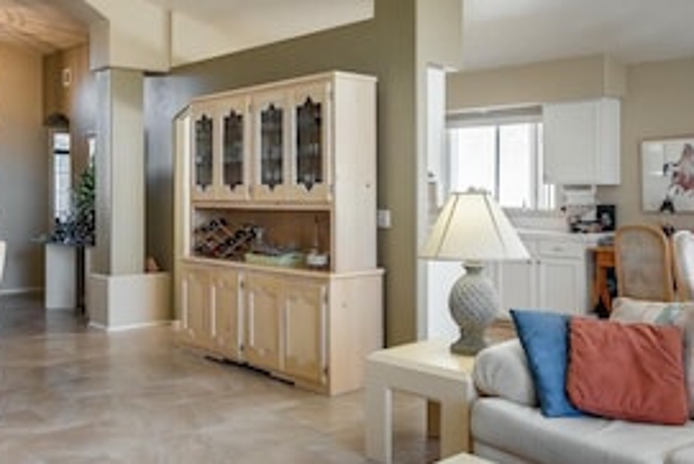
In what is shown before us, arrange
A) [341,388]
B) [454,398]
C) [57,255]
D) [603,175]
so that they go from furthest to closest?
[57,255] > [603,175] > [341,388] > [454,398]

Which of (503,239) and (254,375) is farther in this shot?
(254,375)

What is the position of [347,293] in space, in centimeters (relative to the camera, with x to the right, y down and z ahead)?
(0, 38, 452)

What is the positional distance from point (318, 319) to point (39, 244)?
581cm

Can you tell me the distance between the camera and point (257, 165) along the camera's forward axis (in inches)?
198

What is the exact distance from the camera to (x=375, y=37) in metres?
4.64

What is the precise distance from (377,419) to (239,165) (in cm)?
245

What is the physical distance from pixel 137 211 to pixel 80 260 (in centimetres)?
178

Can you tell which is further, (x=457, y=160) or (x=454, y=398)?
(x=457, y=160)

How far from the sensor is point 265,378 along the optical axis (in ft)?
16.2

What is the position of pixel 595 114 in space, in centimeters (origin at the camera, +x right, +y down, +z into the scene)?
(225, -109, 651)

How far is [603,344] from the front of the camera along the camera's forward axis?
279 centimetres

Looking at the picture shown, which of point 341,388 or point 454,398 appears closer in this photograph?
point 454,398

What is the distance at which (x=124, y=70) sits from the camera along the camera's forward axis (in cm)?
647

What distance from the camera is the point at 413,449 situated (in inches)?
140

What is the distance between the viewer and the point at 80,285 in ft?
26.4

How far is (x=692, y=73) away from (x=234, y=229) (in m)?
4.18

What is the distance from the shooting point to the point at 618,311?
314 cm

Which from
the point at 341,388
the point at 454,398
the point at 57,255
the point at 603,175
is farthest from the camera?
the point at 57,255

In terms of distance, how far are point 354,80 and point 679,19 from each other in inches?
106

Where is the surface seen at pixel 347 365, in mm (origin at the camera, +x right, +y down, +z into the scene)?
(-3, 828, 4562)

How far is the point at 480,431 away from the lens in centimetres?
289

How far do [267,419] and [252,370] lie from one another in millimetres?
1106
